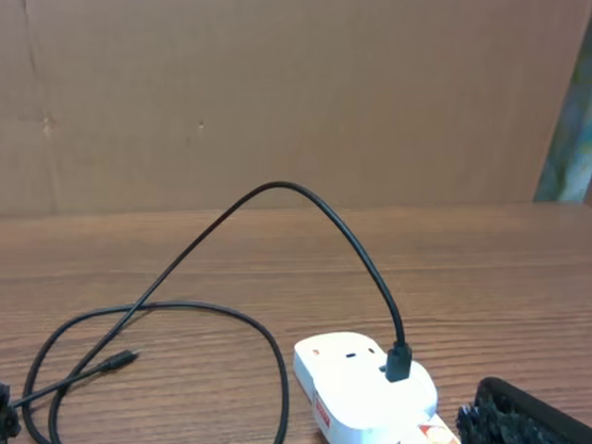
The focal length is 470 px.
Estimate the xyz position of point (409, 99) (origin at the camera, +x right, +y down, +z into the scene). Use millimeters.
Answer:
(144, -157, 624)

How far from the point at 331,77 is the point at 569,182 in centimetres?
38.7

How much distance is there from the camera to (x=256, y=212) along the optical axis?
633mm

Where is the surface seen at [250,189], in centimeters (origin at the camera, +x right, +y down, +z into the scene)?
(-6.3, -4.4, 63.1)

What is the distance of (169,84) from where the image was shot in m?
0.559

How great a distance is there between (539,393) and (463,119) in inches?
15.26

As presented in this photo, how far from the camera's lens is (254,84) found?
22.78 inches

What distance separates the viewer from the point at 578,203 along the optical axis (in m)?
0.723

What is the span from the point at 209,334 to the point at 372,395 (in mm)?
170

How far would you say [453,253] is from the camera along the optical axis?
1.842 feet

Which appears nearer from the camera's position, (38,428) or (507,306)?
(38,428)

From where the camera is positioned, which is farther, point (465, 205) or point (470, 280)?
point (465, 205)

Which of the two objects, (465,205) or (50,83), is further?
(465,205)

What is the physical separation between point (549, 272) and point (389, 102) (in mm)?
271

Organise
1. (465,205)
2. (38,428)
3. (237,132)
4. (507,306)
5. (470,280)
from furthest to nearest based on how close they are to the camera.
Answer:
(465,205)
(237,132)
(470,280)
(507,306)
(38,428)

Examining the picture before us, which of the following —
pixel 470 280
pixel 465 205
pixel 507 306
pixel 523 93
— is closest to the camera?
pixel 507 306

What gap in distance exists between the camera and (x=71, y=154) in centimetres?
56.9

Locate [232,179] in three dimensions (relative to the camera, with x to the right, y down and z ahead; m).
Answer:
(-0.085, -0.057, 0.621)

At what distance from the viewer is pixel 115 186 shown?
595 mm

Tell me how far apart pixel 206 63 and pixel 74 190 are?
0.237 metres

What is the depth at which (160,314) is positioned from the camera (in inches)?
16.41

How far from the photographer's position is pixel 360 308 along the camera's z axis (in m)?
0.447

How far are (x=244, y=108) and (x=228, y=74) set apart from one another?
4.5 centimetres
